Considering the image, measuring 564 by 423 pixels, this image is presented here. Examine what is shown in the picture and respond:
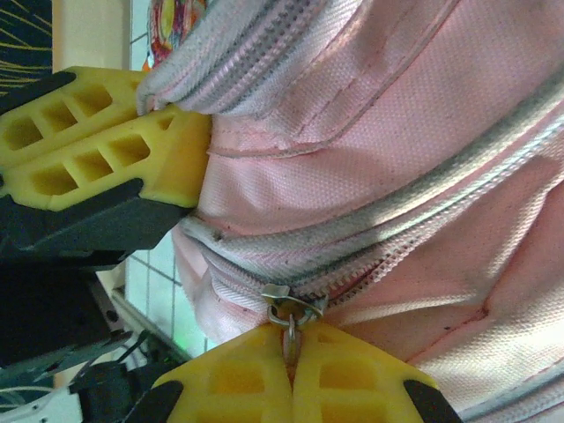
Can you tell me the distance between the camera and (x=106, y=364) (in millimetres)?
483

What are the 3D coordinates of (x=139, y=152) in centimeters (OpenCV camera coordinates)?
(-4.5, -2.0, 11.0)

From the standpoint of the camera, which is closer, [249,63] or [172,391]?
[172,391]

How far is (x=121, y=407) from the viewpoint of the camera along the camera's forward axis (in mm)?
450

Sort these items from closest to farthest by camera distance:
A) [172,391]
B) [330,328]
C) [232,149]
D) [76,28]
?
[172,391] → [330,328] → [232,149] → [76,28]

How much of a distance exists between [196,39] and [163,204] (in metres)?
0.051

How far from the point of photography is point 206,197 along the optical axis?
113 millimetres

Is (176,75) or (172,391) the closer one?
(172,391)

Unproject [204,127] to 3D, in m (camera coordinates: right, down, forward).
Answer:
(-0.025, -0.029, 0.115)

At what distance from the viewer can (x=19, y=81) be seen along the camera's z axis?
2.016 feet

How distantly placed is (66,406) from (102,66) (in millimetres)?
610

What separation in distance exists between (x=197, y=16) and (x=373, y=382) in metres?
0.481

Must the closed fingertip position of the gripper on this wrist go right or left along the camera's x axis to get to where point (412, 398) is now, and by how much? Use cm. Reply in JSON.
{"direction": "right", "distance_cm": 1.9}

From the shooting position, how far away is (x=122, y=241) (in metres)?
0.120

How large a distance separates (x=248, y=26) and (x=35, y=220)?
3.07 inches

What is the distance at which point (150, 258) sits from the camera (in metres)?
0.609

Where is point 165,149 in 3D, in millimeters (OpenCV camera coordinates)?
(-35, -20, 105)

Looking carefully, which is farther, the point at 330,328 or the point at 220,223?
the point at 220,223

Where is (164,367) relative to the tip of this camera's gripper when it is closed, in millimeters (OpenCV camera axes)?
(-180, 195, 430)

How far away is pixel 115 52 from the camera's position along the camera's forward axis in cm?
70.7

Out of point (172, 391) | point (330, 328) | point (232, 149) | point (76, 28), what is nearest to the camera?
point (172, 391)

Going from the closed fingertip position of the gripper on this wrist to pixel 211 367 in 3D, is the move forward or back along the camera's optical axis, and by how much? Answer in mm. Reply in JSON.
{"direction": "back", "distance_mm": 24}

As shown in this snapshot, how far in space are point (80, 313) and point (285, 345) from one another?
8.6 cm

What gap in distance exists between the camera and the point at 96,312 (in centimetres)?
13.1

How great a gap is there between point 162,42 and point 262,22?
1.531ft

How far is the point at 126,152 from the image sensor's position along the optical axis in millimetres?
108

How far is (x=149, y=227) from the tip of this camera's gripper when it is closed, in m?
0.064
